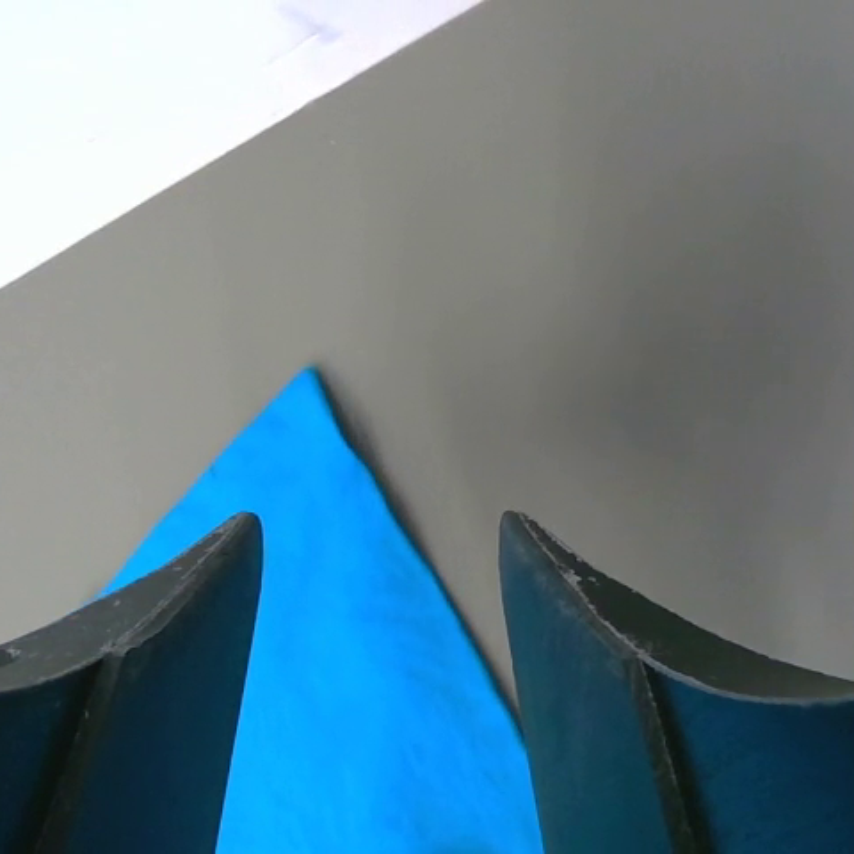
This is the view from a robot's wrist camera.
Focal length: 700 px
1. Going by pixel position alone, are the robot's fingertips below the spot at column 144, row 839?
no
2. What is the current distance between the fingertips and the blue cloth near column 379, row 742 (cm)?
8.8 centimeters
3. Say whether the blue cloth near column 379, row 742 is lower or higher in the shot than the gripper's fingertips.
lower
